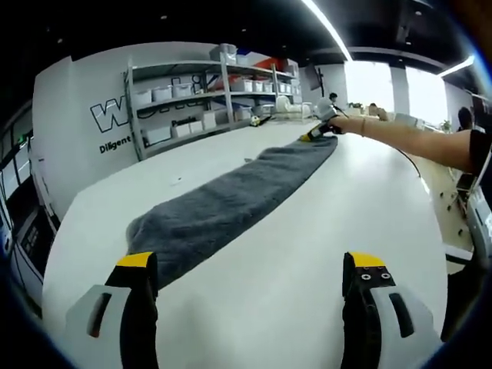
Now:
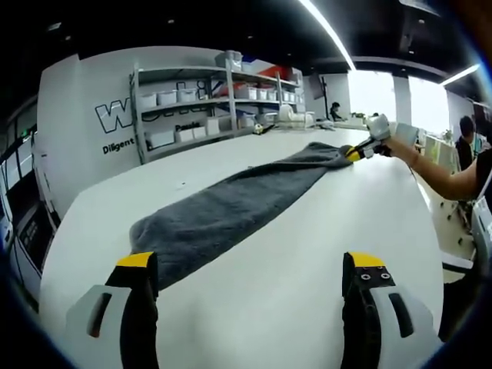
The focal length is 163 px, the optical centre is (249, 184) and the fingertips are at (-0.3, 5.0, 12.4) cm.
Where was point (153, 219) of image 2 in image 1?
[148, 217]
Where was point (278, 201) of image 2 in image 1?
[276, 194]
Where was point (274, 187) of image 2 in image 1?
[272, 180]
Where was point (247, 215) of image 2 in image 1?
[244, 209]
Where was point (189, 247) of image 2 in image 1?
[185, 244]
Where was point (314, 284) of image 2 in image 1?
[312, 282]
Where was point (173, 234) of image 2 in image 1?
[169, 232]
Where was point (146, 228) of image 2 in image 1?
[141, 227]
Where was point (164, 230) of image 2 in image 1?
[159, 227]
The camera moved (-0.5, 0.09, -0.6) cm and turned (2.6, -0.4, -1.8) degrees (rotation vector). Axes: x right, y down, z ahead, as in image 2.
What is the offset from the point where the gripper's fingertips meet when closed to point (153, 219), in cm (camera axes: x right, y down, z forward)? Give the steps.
Match in image 1: (148, 217)
Lens distortion: too large to triangulate
Depth: about 23.6 cm
Right of the camera: about -16.1 cm
Down from the camera: about 5.9 cm
Offset = (right, down, depth) - fingertips = (-16.1, 5.9, 23.6) - (-0.3, 5.0, 12.4) = (-15.8, 0.9, 11.2) cm
Would the fingertips close on that exact spot? no
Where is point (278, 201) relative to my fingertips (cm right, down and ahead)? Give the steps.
Match in image 1: (276, 194)
Lens distortion: small
Without the rotation = (276, 194) rotated by (-2.6, 0.4, 1.8) degrees = (277, 202)
Disparity in x = 277 - 278 = -1 px, too small to triangulate
Depth: about 28.5 cm
Right of the camera: about 5.2 cm
Down from the camera: about 3.1 cm
Offset = (right, down, depth) - fingertips = (5.2, 3.1, 28.5) - (-0.3, 5.0, 12.4) = (5.5, -1.9, 16.1) cm
Would the fingertips close on that exact spot? no
